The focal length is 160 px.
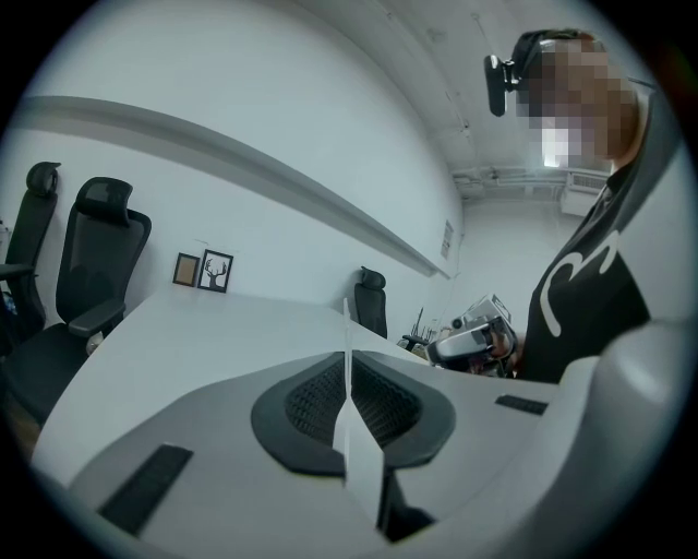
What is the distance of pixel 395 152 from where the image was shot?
1155mm

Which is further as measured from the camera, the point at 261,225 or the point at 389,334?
the point at 389,334

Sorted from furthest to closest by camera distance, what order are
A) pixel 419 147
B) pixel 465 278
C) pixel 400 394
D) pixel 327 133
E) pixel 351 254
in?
1. pixel 465 278
2. pixel 419 147
3. pixel 351 254
4. pixel 327 133
5. pixel 400 394

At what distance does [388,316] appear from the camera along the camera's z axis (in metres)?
1.64

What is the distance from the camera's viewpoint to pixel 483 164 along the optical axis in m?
1.58

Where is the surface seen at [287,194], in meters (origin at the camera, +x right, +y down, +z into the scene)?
(-0.340, -0.467, 0.844)

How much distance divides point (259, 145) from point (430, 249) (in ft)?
5.95

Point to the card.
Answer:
(347, 420)

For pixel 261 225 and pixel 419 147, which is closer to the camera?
pixel 261 225

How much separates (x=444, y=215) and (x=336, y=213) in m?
1.67

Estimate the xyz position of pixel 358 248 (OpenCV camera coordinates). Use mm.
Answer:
(82, -221, 1240)

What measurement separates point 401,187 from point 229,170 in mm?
1252

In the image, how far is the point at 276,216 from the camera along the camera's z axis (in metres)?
0.83

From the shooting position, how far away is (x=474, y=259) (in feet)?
7.62

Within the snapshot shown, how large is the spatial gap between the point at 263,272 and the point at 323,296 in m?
0.43

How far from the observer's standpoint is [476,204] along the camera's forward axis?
2.38m

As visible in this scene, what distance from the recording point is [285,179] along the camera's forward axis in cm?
81.0

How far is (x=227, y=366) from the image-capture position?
0.922 feet
